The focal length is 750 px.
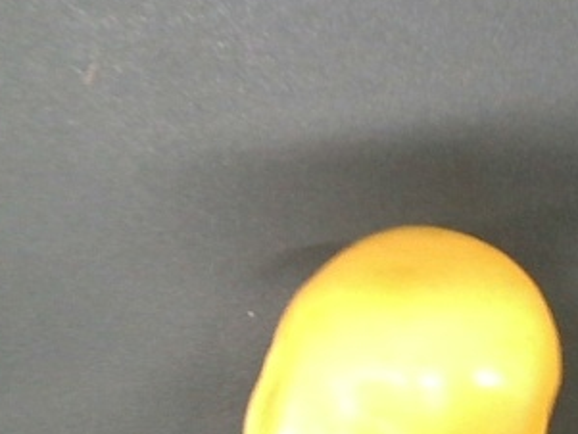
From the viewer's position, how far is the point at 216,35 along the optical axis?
166 millimetres

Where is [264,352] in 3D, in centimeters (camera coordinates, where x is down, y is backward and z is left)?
(3.2, -17.6, 0.6)

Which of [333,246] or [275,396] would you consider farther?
[333,246]

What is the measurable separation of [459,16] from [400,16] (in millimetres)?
13

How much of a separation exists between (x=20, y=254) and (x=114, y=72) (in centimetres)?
4.7

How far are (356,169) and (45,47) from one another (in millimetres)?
70

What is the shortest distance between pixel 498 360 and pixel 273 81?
0.261ft

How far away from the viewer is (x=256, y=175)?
0.17m

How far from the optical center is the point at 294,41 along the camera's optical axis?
16.4cm

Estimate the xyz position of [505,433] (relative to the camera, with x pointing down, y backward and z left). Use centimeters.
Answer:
(3.6, -11.8, -3.6)

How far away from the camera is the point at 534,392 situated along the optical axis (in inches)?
4.77

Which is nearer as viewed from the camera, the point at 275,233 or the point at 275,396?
the point at 275,396

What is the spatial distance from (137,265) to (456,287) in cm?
8.1

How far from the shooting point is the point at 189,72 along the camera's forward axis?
168 mm

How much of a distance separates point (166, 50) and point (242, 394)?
79 millimetres

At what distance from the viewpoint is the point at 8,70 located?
17.4cm

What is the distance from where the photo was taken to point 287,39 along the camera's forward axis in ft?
0.54

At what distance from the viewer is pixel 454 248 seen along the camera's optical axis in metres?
0.13

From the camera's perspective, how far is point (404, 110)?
163mm

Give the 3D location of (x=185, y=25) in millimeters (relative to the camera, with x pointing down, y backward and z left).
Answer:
(-40, -167, 21)

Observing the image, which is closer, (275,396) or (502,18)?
(275,396)
